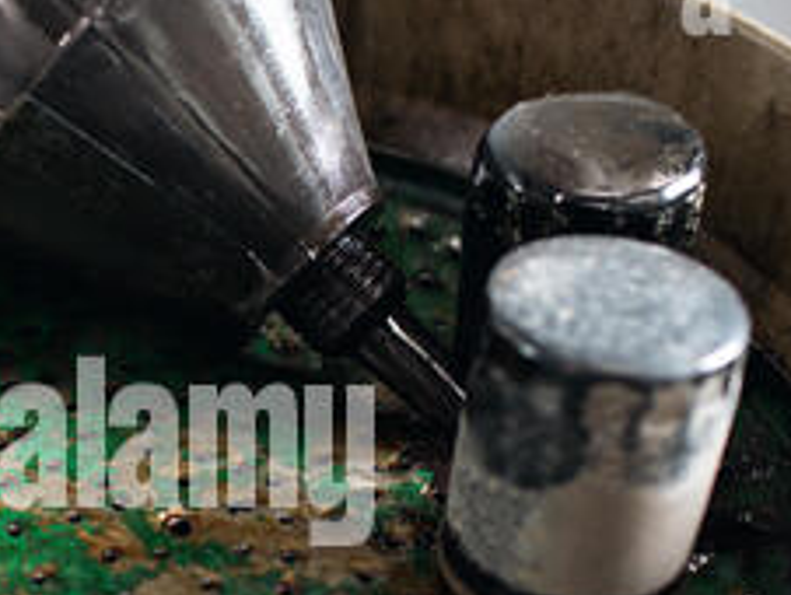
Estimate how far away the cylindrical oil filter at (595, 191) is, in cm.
67.2
